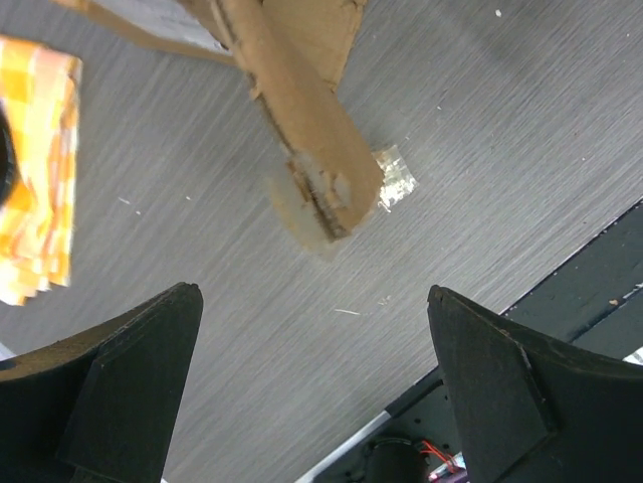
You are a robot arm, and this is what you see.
The z-distance from the camera to the point at (507,186) is 333 mm.
The z-distance from the camera to the point at (303,450) is 427 mm.
The z-distance from the camera to the point at (124,259) is 400 mm.
The z-distance from the camera to the point at (416,313) is 371 mm.
The z-distance from the camera to the point at (460,238) is 349 mm.
The z-distance from the camera to the point at (229,447) is 439 mm.
Seen from the camera, the point at (488,389) lies at a depth of 98 mm.
